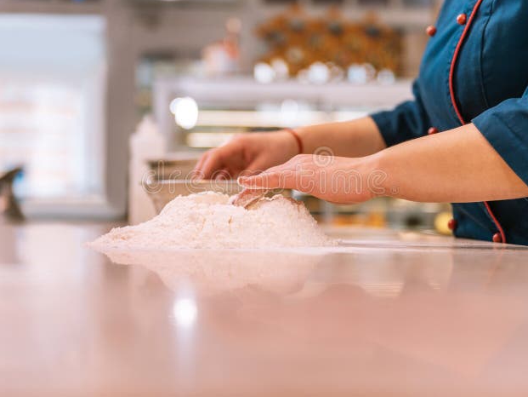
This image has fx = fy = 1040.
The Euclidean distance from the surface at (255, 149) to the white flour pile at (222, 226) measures 0.5m.
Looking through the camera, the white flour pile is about 1.3m away.
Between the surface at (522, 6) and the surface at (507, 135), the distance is 0.3m.
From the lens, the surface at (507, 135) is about 1.3m away.
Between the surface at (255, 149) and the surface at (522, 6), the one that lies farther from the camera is the surface at (255, 149).
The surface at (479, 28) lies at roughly 1.5m from the camera.
